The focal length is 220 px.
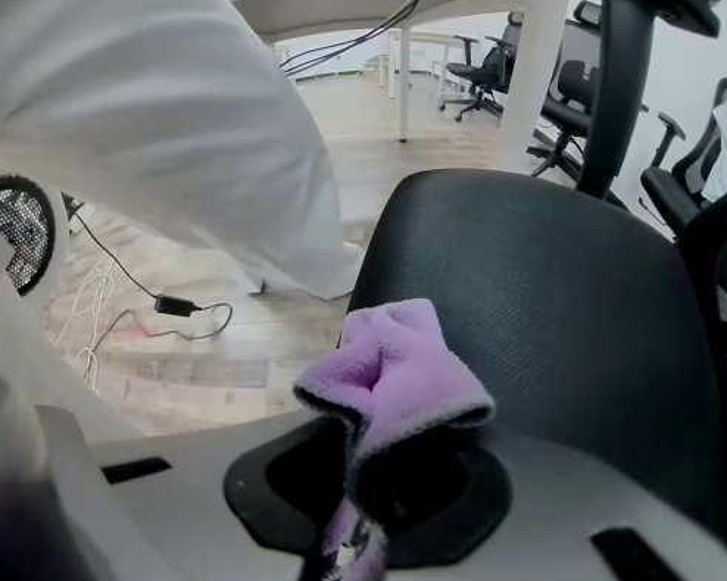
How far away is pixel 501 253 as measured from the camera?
14.4 cm

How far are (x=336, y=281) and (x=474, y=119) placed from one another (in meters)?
2.089

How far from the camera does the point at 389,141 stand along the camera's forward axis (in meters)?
1.293

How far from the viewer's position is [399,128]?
4.062 feet

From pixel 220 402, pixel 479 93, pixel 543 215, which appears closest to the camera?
pixel 543 215

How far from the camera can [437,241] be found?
0.158 m

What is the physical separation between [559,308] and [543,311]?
0.048 feet

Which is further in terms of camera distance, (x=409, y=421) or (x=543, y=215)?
(x=543, y=215)

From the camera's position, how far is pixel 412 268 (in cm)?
15.3

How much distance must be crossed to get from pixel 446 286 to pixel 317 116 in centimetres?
232.8

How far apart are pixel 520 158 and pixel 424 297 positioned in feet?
1.466

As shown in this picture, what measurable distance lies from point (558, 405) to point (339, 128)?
1.954 metres

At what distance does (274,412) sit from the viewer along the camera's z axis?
493mm

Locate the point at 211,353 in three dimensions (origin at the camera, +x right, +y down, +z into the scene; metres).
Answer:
(-0.460, 0.189, 0.593)

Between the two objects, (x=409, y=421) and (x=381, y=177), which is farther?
(x=381, y=177)

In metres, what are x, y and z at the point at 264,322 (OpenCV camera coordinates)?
(-0.296, 0.096, 0.636)

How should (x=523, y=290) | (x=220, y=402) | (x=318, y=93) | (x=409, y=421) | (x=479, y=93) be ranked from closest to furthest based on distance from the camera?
(x=409, y=421) < (x=523, y=290) < (x=220, y=402) < (x=479, y=93) < (x=318, y=93)

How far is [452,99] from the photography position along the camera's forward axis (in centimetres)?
183.3

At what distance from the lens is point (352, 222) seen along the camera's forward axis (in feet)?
2.879

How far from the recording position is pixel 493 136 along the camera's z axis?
1.357 m

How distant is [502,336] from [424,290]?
0.057m

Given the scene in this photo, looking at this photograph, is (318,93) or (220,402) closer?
(220,402)

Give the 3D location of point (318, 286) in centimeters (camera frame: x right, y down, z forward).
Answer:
(-11.0, -1.1, 54.3)
